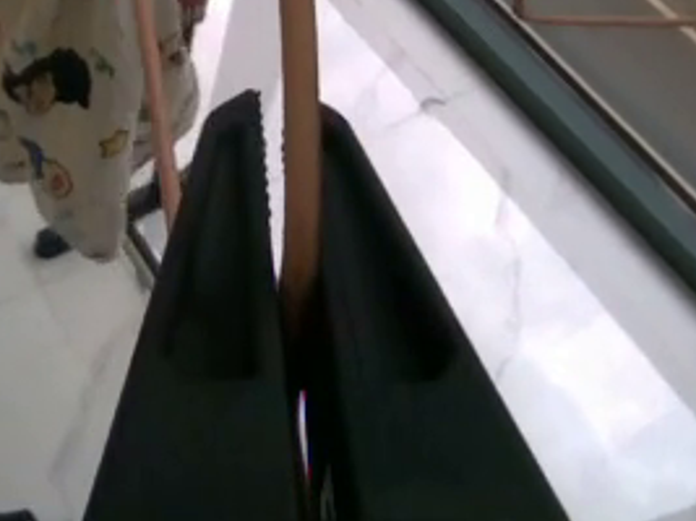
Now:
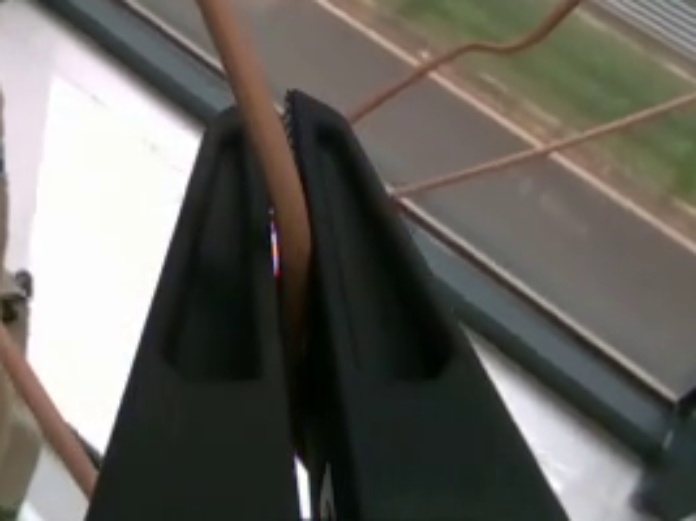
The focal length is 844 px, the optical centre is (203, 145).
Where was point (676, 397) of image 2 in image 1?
out of view
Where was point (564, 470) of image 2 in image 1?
out of view
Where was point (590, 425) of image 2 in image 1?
out of view
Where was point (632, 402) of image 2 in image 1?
out of view
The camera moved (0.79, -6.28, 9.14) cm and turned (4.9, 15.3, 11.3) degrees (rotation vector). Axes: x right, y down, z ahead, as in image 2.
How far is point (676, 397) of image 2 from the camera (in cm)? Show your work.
Match in image 1: out of view, so can't triangulate
Depth ≈ 135.1 cm
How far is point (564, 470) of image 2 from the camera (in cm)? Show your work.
Match in image 1: out of view, so can't triangulate
Depth ≈ 129.9 cm
